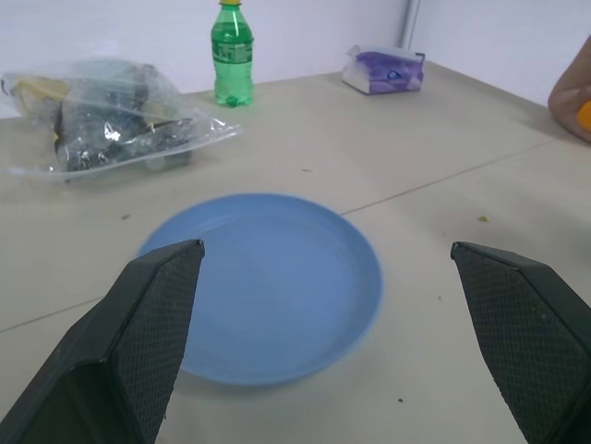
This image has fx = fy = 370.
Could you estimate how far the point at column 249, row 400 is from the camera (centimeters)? It's 21.8 cm away.
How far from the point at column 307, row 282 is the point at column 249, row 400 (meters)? ~0.105 m
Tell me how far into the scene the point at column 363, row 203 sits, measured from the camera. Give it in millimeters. I'd say 396 mm.
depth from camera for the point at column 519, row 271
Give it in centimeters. The depth is 7.5 cm.
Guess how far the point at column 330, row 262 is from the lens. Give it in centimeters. Somewhere near 31.3 cm.
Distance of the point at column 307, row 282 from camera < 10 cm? No.
